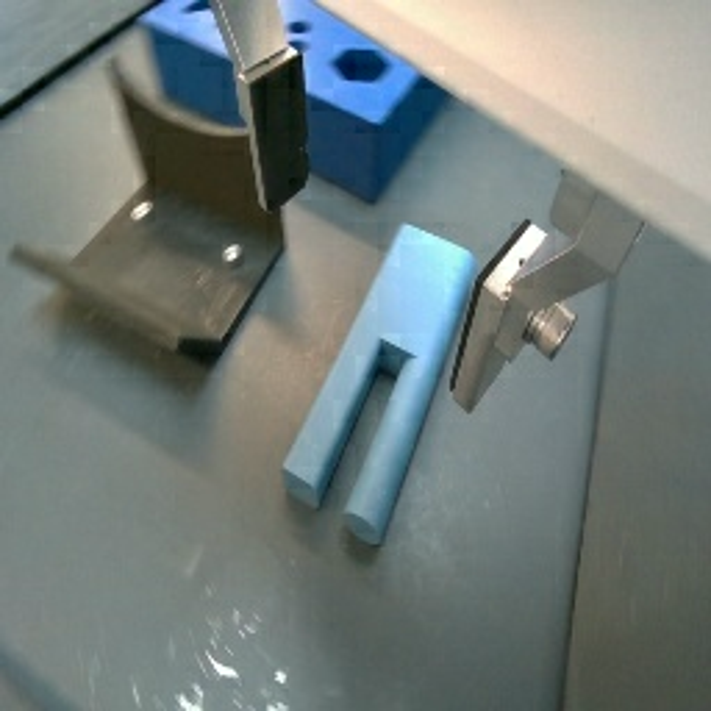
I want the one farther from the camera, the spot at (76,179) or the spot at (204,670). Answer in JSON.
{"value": "spot at (76,179)"}
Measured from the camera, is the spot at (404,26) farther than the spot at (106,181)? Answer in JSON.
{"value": false}
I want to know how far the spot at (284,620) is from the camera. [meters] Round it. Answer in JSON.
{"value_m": 0.19}
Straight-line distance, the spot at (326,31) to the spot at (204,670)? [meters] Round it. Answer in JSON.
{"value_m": 0.34}
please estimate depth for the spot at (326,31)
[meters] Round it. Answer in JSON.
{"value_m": 0.35}
